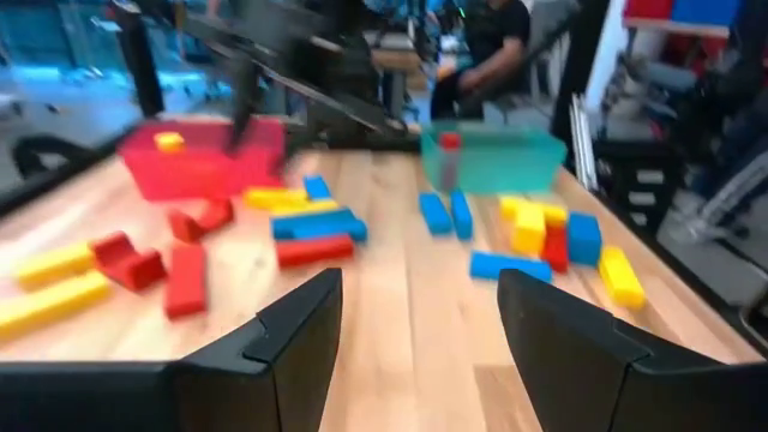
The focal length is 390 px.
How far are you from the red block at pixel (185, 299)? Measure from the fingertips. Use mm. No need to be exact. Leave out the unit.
270

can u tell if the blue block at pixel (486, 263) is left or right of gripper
right

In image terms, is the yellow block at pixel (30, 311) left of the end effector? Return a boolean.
true

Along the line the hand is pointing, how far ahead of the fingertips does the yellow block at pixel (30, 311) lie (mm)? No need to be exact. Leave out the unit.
151

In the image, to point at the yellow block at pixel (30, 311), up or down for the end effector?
down

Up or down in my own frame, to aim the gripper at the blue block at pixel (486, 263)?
down

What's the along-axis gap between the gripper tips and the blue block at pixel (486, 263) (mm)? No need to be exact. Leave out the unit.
239

